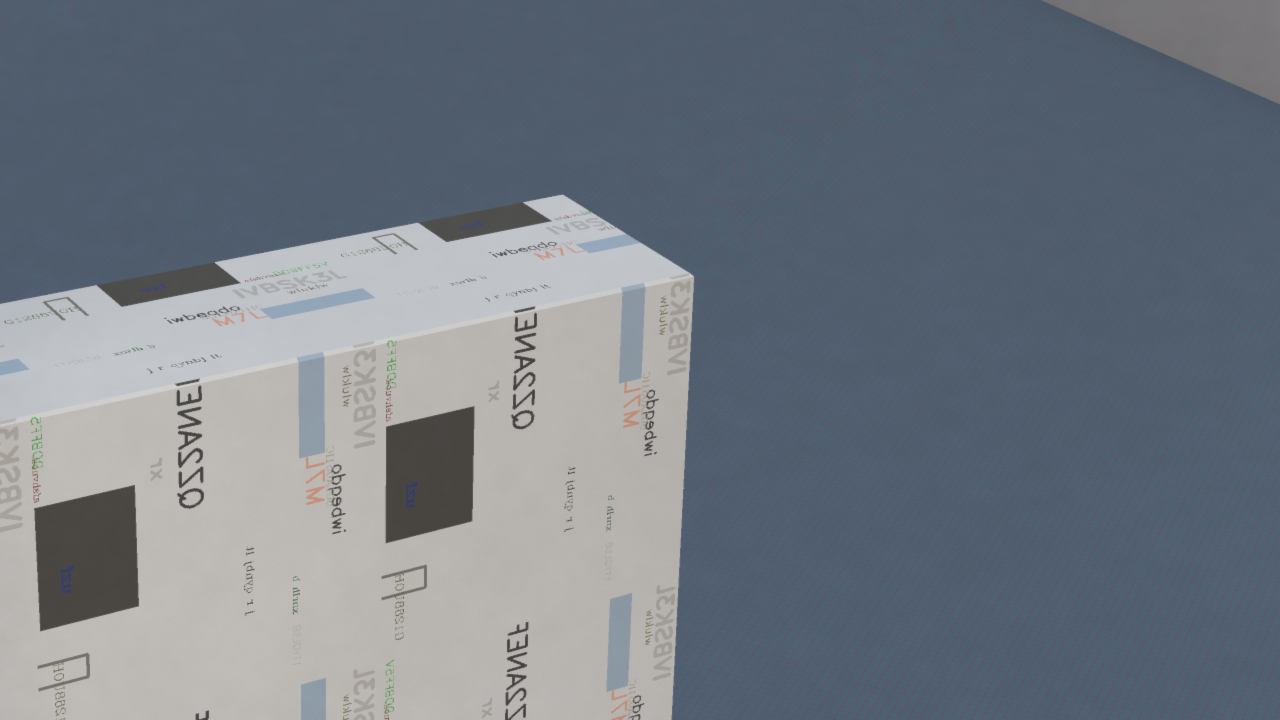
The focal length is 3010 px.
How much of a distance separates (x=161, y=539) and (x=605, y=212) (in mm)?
3026

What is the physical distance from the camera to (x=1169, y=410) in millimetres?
3208

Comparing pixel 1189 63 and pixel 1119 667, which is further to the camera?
pixel 1189 63

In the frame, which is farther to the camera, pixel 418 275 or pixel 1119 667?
pixel 1119 667

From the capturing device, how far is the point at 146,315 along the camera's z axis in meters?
0.669

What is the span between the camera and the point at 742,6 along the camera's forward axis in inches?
174.90

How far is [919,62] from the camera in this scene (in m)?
4.238

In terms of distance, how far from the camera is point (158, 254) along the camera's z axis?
3.490 m

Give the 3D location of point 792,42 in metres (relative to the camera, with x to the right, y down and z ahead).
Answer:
(0.218, -0.453, 4.297)

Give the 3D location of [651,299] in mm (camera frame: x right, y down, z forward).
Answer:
(3, -14, 700)

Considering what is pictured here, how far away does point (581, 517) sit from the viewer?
713 mm

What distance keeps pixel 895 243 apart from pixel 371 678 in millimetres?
2948

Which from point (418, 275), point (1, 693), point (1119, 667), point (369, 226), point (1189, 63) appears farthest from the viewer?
point (1189, 63)

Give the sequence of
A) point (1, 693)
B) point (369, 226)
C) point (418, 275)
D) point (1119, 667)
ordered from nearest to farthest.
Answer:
point (1, 693)
point (418, 275)
point (1119, 667)
point (369, 226)

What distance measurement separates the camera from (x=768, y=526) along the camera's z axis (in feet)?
9.603

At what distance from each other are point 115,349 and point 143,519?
38 mm

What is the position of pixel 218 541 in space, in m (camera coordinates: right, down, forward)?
(-0.092, 0.040, 0.658)

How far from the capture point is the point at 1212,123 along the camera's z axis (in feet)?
13.293

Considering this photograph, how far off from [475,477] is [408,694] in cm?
5.5

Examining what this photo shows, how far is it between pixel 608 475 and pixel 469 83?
3400 mm

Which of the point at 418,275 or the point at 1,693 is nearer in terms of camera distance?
the point at 1,693

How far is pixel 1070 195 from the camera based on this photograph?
3.783 metres

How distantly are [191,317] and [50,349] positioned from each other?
0.112 ft
